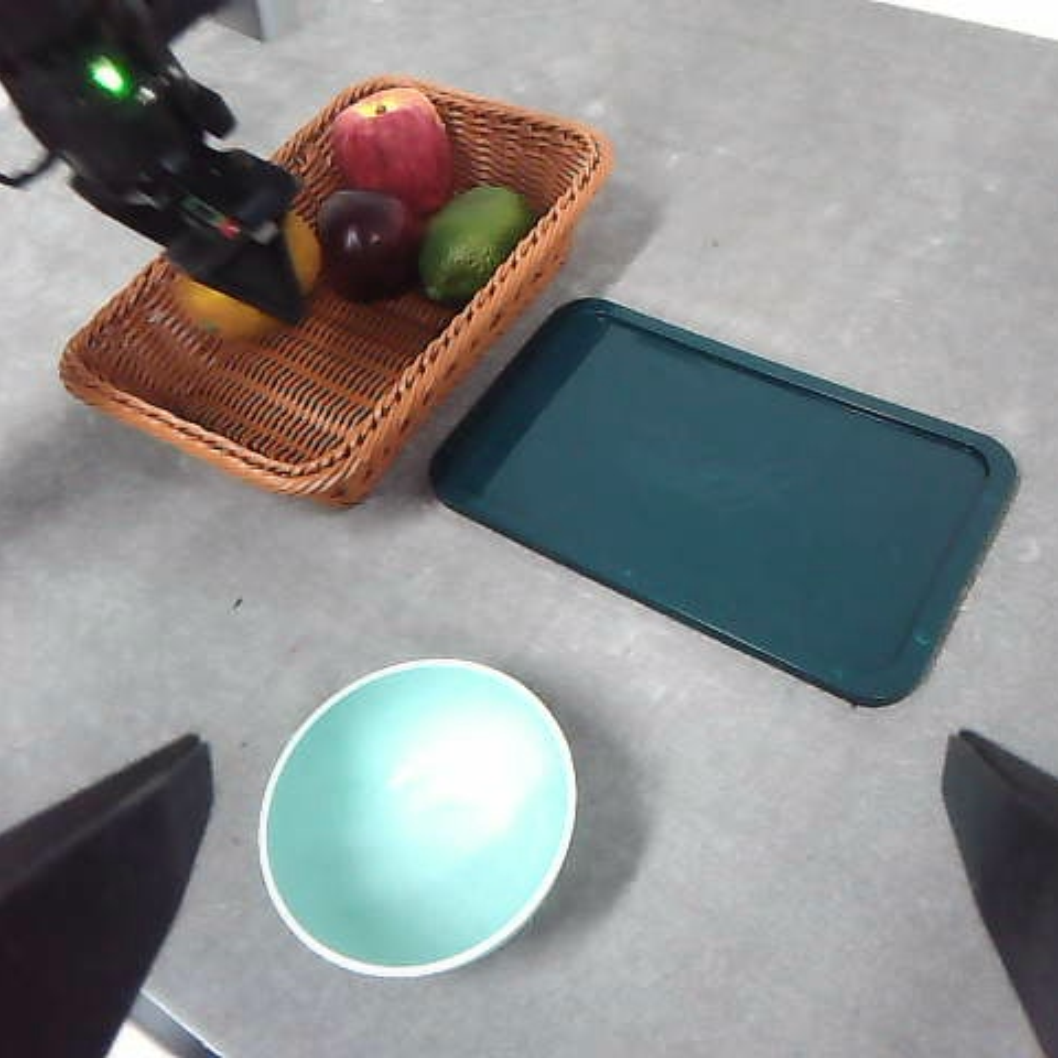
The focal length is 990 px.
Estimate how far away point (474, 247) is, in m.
0.543
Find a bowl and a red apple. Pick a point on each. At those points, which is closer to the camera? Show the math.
Bowl: at (419, 816), depth ≈ 43.1 cm
Red apple: at (393, 146), depth ≈ 57.2 cm
Compare the depths: 43.1 < 57.2
Closer: bowl
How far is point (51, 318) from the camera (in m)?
0.632
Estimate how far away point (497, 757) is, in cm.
43.8
